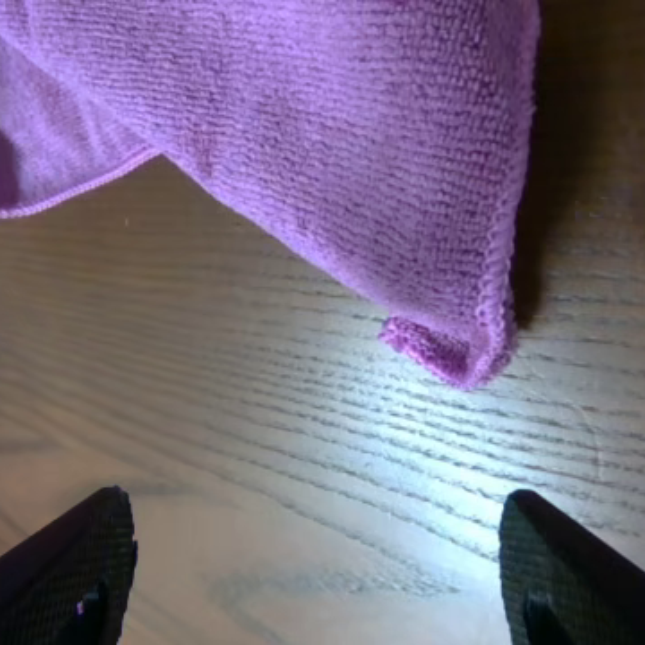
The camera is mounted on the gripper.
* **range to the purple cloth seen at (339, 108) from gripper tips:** 3.4 in
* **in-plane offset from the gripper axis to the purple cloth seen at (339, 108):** 0.2 in to the right, then 2.4 in up
